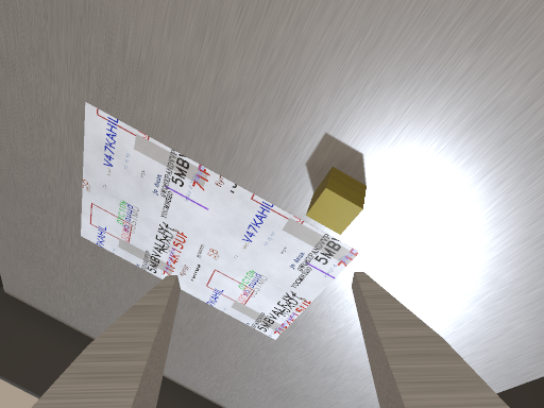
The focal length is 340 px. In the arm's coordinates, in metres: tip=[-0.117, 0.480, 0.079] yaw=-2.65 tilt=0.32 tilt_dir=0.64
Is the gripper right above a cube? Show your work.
Cube: pixel (337, 201)
Where the gripper would land: (328, 127)
Gap right in the picture ≈ 0.017 m
Gap up in the picture ≈ -0.044 m
Picture right, in the arm's axes = (cos(yaw), sin(yaw)) = (cos(-2.65), sin(-2.65)) = (-0.882, -0.472)
Picture up, in the arm's axes = (-sin(yaw), cos(yaw)) = (0.472, -0.882)
Move = gap right × picture right + gap up × picture up = 0.017 × (-0.882, -0.472) + (-0.044) × (0.472, -0.882) = (-0.036, 0.031) m
Goal = tip + move = (-0.117, 0.480) + (-0.036, 0.031) = (-0.153, 0.511) m
Distance to move = √((-0.036)² + 0.031²) = 0.048 m
Lined up (within 0.02 m)? 0.048 ≥ 0.02, so no
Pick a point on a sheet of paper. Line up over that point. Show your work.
Sheet of paper: pixel (201, 228)
Where the gripper would land: (328, 127)
Gap right in the picture ≈ -0.127 m
Gap up in the picture ≈ -0.137 m
Picture right, in the arm's axes = (cos(yaw), sin(yaw)) = (cos(-2.65), sin(-2.65)) = (-0.882, -0.472)
Picture up, in the arm's axes = (-sin(yaw), cos(yaw)) = (0.472, -0.882)
Move = gap right × picture right + gap up × picture up = -0.127 × (-0.882, -0.472) + (-0.137) × (0.472, -0.882) = (0.047, 0.181) m
Goal = tip + move = (-0.117, 0.480) + (0.047, 0.181) = (-0.070, 0.661) m
Distance to move = √(0.047² + 0.181²) = 0.187 m
Lined up before moving (within 0.02 m)? 0.187 ≥ 0.02, so no
